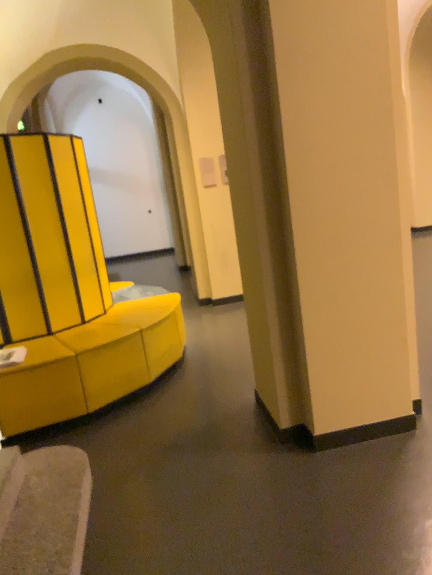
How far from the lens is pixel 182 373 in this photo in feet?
12.4

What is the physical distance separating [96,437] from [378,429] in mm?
1609

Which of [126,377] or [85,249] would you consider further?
[85,249]

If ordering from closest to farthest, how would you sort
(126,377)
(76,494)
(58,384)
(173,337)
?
(76,494) < (58,384) < (126,377) < (173,337)

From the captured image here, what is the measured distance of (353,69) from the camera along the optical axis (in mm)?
2174

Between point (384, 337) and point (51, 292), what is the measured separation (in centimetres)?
235

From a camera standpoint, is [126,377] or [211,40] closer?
[211,40]

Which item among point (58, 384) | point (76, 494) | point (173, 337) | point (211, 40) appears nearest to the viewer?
point (76, 494)

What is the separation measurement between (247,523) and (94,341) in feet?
5.31

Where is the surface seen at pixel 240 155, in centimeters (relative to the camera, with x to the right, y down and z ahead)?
(13, -63, 241)

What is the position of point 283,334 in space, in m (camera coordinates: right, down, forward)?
(0.35, 0.28, 2.50)

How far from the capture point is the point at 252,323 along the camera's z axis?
2.89 metres

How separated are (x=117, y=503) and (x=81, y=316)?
182 cm

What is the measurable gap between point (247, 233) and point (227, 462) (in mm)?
1186

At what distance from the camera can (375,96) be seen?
2219mm

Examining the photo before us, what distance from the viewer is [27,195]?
134 inches

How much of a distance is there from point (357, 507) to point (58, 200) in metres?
2.81

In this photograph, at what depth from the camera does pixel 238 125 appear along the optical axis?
2389 mm

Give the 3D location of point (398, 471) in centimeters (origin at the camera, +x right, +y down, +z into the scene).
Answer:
(84, 88, 223)

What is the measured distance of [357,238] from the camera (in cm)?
232

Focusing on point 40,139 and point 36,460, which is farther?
point 40,139

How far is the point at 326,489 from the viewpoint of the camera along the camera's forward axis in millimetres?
2172

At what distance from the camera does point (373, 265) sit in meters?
2.37
